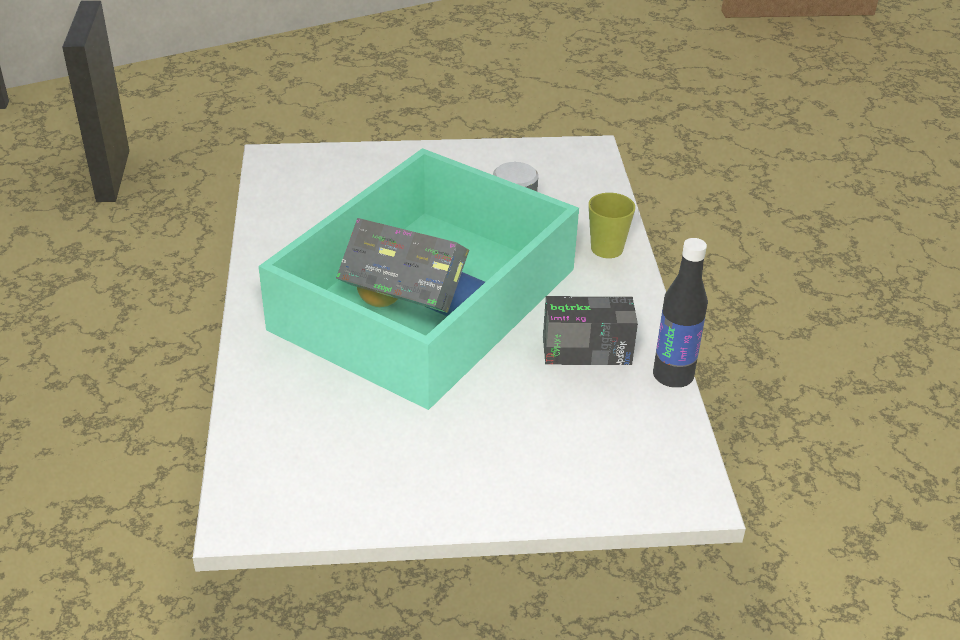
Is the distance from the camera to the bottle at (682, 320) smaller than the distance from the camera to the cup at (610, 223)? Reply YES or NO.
YES
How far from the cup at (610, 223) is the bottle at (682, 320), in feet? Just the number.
1.0
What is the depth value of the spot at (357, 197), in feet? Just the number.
6.1
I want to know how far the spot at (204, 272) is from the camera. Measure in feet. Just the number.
10.0
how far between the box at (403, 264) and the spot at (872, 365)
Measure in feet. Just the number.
5.1
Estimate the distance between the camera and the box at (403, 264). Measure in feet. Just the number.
5.6
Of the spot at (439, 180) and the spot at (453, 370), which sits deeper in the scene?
spot at (439, 180)
